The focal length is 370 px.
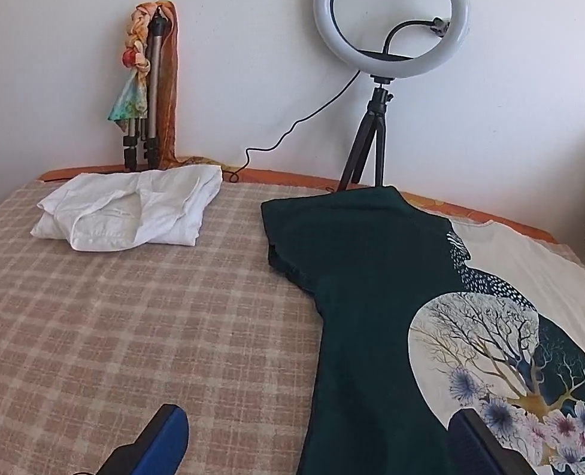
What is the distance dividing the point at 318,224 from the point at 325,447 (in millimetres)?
332

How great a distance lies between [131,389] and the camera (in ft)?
0.883

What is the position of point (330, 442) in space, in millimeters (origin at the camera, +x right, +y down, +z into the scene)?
(28, 153, 245)

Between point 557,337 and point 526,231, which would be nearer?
point 557,337

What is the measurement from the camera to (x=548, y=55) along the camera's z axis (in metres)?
0.538

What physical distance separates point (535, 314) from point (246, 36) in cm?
63.9

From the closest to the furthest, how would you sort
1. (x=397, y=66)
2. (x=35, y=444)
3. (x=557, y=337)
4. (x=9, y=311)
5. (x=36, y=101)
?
(x=35, y=444)
(x=9, y=311)
(x=557, y=337)
(x=397, y=66)
(x=36, y=101)

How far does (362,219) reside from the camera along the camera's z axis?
21.83 inches

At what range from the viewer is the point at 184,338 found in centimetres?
32.6

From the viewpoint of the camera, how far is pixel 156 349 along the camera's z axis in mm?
311

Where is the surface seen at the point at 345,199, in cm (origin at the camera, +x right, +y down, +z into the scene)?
(8.4, -6.3, 59.5)

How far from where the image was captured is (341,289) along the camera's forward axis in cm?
39.8

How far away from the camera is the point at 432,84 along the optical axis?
23.98 inches

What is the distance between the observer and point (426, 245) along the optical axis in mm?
524

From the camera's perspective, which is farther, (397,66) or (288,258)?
(397,66)

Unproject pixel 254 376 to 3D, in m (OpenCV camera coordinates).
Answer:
(-0.034, 0.118, 0.298)

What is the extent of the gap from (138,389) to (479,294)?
0.420m

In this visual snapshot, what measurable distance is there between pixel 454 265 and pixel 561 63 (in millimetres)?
515

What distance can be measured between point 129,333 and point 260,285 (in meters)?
0.152

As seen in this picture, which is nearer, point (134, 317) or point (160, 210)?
point (134, 317)

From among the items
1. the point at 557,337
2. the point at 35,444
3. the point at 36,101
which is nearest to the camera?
the point at 35,444

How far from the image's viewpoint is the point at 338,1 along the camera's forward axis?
0.543 m

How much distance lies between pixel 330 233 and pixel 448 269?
173mm
